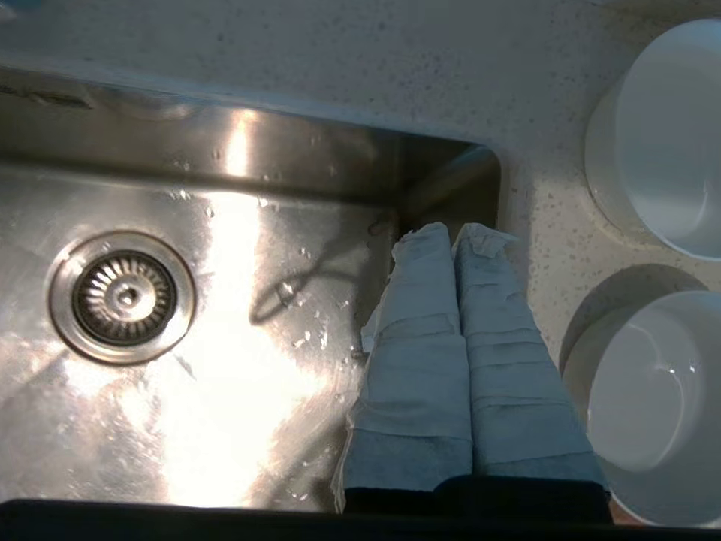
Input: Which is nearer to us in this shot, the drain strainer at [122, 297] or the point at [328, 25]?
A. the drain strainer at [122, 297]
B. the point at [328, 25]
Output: B. the point at [328, 25]
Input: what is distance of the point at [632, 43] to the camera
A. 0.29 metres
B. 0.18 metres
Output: A. 0.29 metres
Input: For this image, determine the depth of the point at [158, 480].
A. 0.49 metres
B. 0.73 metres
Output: A. 0.49 metres
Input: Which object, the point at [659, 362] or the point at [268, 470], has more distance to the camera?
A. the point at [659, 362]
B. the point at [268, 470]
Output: B. the point at [268, 470]
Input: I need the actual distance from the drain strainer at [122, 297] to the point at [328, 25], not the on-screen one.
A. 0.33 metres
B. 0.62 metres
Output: A. 0.33 metres
